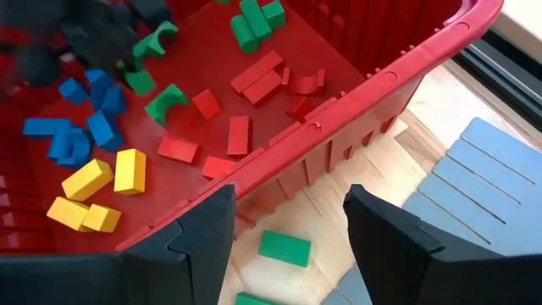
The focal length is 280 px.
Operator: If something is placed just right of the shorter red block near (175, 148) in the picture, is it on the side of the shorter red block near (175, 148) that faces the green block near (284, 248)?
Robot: Yes.
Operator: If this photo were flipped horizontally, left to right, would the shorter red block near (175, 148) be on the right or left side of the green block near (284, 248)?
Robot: Right.
